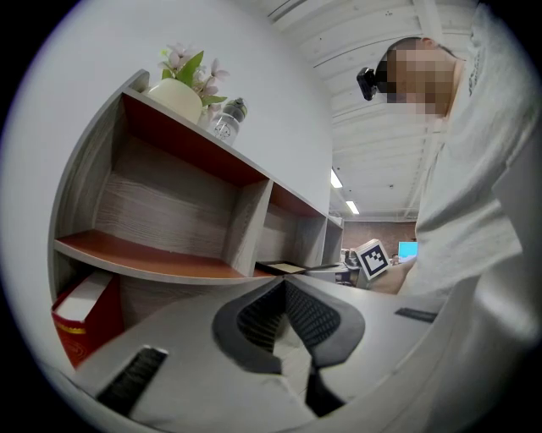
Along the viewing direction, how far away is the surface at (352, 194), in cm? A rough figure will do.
338cm
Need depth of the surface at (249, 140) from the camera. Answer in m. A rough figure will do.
0.37m
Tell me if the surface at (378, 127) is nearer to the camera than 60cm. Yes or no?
no
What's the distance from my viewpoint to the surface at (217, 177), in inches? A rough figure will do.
12in
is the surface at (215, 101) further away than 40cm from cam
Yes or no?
no
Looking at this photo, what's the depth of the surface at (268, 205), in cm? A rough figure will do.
44cm
